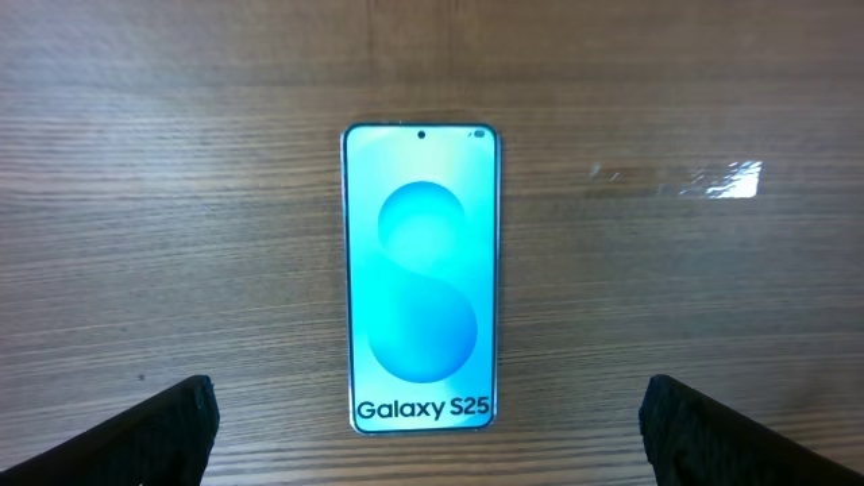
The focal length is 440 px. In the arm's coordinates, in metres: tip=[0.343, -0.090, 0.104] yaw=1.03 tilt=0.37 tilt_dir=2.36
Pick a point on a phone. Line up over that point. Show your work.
Phone: pixel (421, 169)
Going straight down, the gripper lands at: (409, 294)
Gap right in the image ≈ 0.005 m
Gap up in the image ≈ 0.057 m
Image right, in the arm's axes = (cos(yaw), sin(yaw)) = (cos(1.03), sin(1.03)) = (0.515, 0.857)
Image up, in the arm's axes = (-sin(yaw), cos(yaw)) = (-0.857, 0.515)
Move = gap right * image right + gap up * image up = 0.005 * (0.515, 0.857) + 0.057 * (-0.857, 0.515) = (-0.046, 0.034) m
Goal = tip + move = (0.343, -0.090) + (-0.046, 0.034) = (0.297, -0.056) m
Distance to move = sqrt((-0.046)^2 + 0.034^2) = 0.057 m
Already lined up (within 0.02 m)? 0.057 >= 0.02, so no
